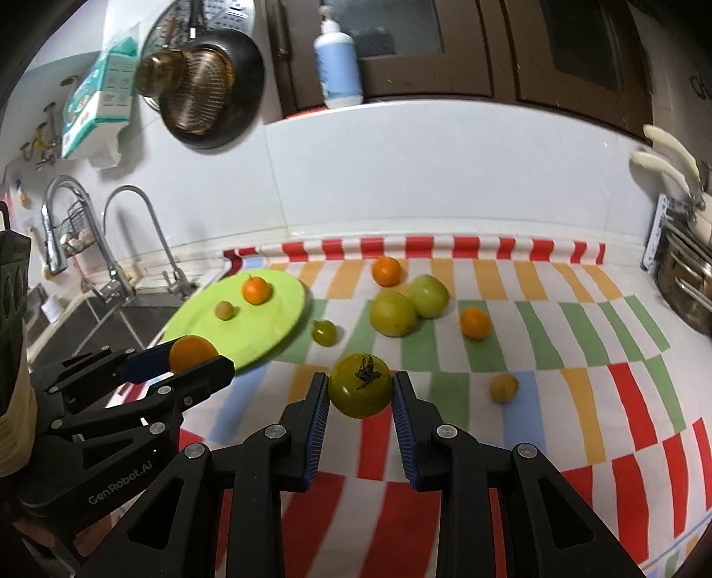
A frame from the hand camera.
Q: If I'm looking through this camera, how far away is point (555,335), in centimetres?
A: About 25.9 centimetres from the camera.
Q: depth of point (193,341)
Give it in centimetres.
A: The depth is 14.0 centimetres.
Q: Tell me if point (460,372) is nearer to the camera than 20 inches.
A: yes
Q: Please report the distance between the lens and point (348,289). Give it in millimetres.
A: Somewhere near 386 millimetres.
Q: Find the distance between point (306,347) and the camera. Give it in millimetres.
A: Its depth is about 303 millimetres.
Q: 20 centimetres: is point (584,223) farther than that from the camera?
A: yes
